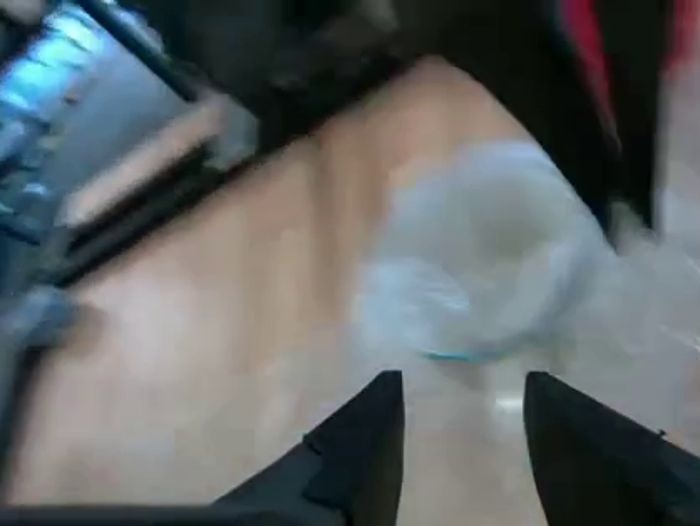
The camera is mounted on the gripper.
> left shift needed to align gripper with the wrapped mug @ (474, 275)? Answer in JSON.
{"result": false}
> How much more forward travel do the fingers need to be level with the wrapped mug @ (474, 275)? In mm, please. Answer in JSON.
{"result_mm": 224}
